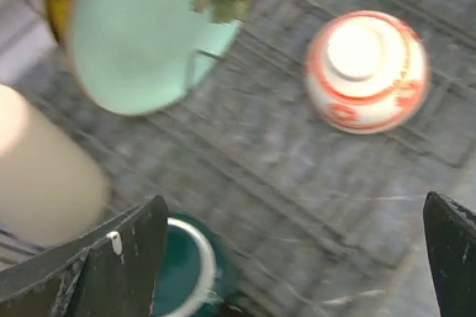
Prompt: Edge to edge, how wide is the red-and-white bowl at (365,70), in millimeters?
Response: I'd say 108 mm.

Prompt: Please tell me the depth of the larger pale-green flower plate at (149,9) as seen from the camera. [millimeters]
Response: Somewhere near 381 mm.

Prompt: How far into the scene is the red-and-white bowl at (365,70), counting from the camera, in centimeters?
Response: It's 38.9 cm away.

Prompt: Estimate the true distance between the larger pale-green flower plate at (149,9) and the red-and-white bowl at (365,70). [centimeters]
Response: It comes to 17.8 cm.

